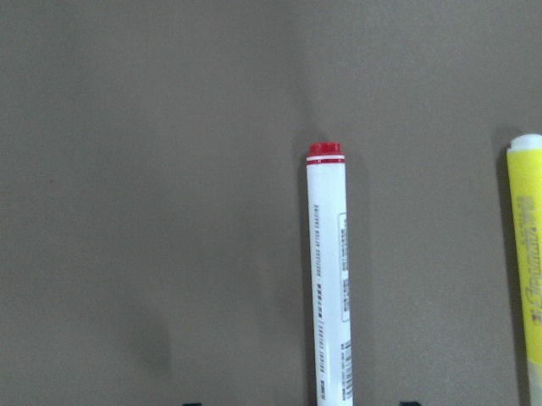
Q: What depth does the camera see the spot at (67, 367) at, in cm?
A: 17.2 cm
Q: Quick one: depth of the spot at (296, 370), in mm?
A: 175 mm
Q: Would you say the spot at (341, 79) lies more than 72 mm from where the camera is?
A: Yep
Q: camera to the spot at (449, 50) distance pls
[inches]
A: 6.7 in
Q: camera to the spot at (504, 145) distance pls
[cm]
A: 17.4 cm
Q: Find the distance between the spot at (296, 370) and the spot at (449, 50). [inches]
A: 6.1 in
